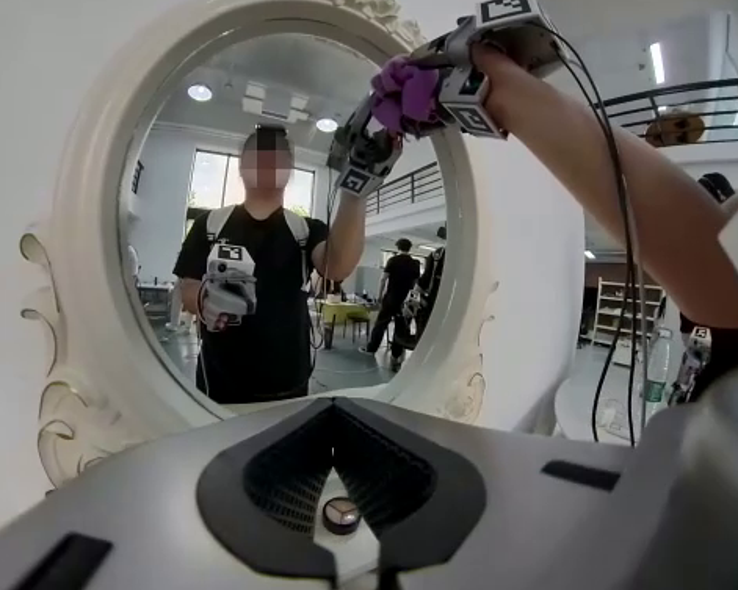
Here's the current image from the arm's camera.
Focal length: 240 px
| pixel (196, 407) depth | 0.182 m |
| nearer of pixel (350, 407) and pixel (129, 144) | pixel (350, 407) |
| which farther pixel (458, 276) or pixel (401, 100) | pixel (458, 276) |
| camera depth of pixel (448, 348) | 0.357 m |
| estimated 3D distance, pixel (458, 276) to pixel (387, 99) | 0.300 m |
| pixel (401, 100) to pixel (350, 407) straight line | 0.389 m |
